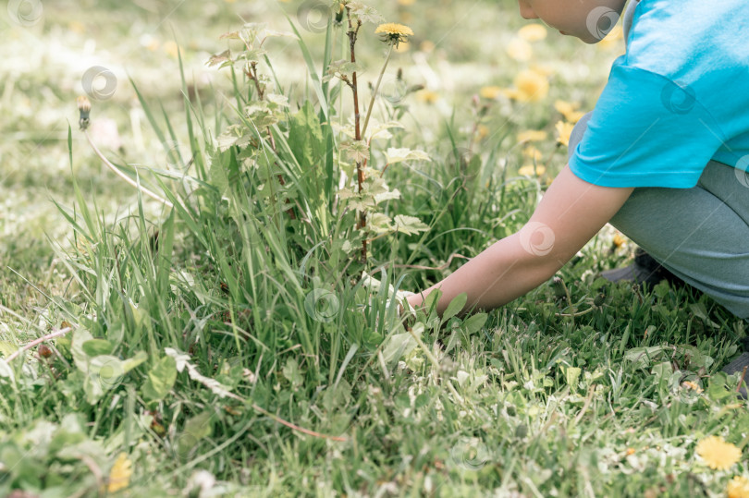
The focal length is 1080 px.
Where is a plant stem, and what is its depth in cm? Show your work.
Position in the image: (357, 125)
Opposite edges: (349, 8), (364, 261)
Size in pixels = √((364 − 349)² + (261 − 8)²) = 253 px
Actual size ≈ 24.0 cm
Depth = focal length × actual size / size in pixels = 1080 × 24.0 / 253 = 102.5 cm
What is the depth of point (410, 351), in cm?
92.0
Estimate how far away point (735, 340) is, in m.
1.006
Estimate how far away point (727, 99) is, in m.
0.898
